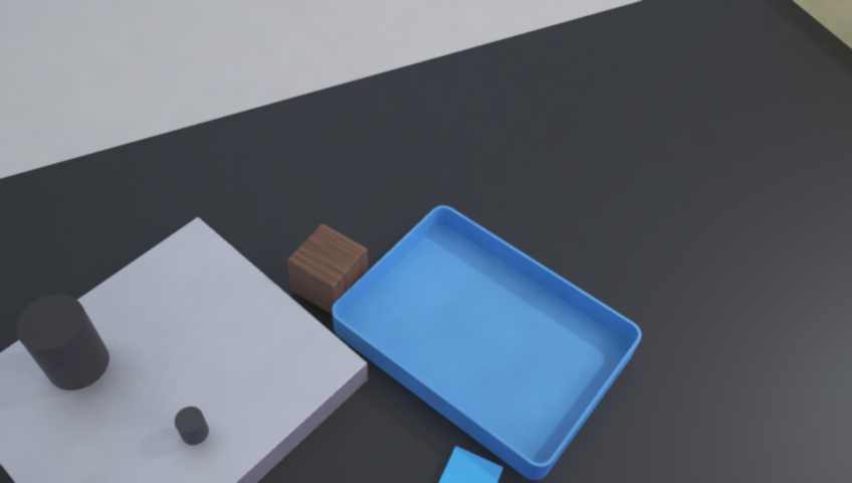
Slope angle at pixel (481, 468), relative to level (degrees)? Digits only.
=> 0
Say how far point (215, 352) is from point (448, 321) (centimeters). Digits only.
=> 14.5
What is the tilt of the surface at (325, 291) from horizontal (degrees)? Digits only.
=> 90
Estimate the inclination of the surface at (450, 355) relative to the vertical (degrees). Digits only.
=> 90
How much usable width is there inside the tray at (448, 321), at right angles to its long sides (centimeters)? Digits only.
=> 11.2
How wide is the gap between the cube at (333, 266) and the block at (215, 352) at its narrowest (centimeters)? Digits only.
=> 1.1
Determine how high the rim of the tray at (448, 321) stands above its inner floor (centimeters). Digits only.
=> 1.9
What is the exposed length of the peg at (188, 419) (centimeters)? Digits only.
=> 1.7
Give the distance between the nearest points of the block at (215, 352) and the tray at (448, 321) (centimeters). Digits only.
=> 0.9
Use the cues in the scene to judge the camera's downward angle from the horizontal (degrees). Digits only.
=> 53
